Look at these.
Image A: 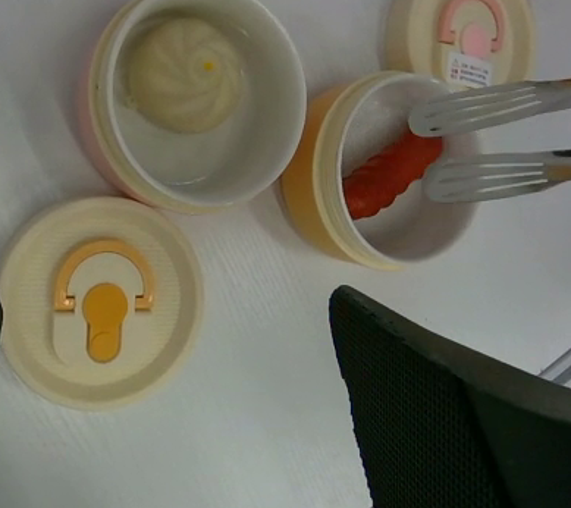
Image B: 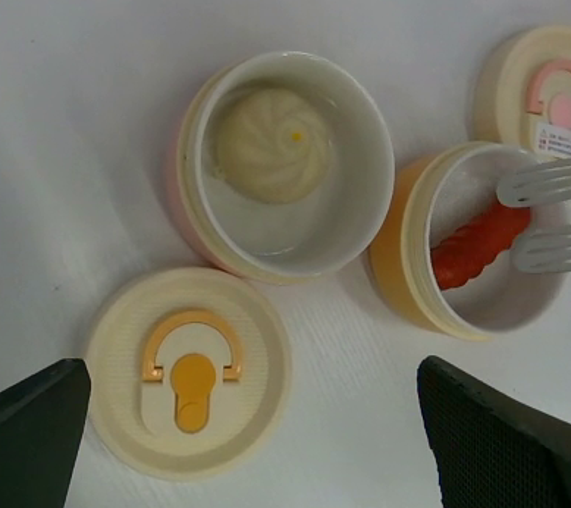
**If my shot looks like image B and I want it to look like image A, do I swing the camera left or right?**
right

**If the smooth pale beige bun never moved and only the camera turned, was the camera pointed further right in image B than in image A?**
no

